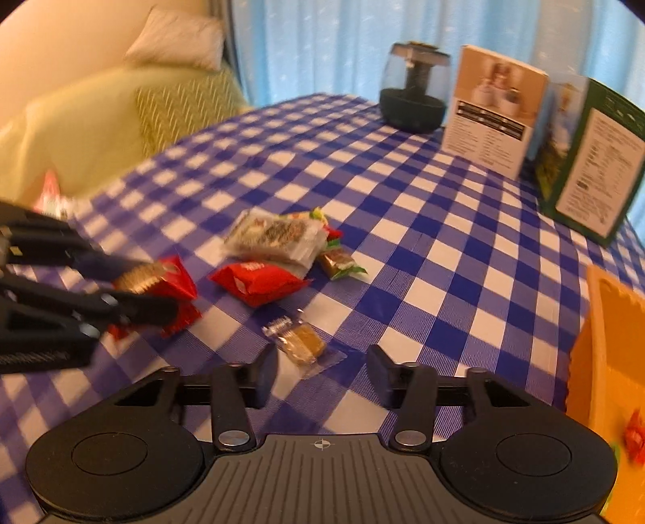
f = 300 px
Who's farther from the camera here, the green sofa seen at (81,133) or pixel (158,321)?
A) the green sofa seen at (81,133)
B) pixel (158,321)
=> A)
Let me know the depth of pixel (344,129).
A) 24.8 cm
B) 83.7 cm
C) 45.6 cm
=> C)
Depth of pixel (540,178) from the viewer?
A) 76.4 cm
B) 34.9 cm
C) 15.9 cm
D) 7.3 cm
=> B)
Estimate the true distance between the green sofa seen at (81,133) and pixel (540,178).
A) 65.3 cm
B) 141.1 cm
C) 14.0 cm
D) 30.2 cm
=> B)
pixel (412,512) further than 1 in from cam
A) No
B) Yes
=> B)
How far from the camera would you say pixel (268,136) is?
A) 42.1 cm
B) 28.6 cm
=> A)
